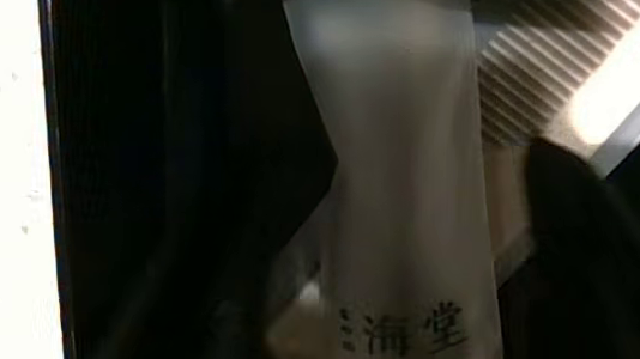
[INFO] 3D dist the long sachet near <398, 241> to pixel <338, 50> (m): 0.035
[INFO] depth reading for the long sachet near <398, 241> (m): 0.140
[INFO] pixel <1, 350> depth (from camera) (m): 0.209
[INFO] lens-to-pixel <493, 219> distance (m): 0.154
